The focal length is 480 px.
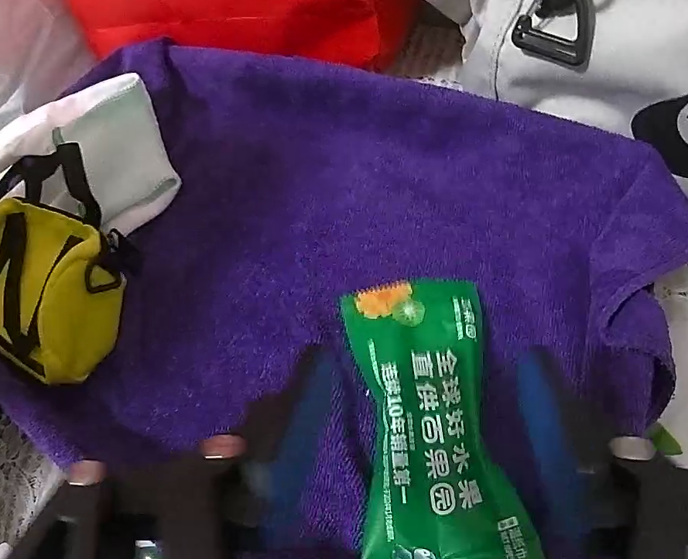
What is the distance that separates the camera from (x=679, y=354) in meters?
0.158

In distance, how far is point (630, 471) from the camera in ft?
0.217

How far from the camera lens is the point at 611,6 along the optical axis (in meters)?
0.135

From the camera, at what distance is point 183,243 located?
219mm

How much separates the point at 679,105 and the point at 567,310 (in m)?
0.094

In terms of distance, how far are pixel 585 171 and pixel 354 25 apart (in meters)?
0.140

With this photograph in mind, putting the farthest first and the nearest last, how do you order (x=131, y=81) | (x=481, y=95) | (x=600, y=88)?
(x=131, y=81)
(x=481, y=95)
(x=600, y=88)

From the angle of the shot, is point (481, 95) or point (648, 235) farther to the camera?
point (481, 95)

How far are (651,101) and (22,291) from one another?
284mm

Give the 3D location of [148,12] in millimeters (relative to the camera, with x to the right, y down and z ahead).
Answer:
(-129, -158, 244)

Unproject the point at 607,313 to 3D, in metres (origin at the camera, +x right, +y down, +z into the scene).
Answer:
(0.090, 0.013, 0.146)

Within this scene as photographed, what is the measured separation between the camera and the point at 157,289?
0.681 feet

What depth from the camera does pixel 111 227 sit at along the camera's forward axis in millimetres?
216

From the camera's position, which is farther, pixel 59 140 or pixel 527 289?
pixel 59 140

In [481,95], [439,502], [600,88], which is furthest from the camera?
[481,95]

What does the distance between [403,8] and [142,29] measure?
0.553 feet

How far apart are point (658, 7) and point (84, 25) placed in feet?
1.146

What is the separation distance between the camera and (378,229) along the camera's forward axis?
20.7 centimetres

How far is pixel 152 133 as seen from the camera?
9.42 inches

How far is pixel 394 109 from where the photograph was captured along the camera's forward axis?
21.4cm

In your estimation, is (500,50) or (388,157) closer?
(500,50)

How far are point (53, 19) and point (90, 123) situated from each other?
14.5 cm

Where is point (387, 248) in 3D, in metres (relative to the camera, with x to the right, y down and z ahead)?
(0.018, -0.013, 0.201)
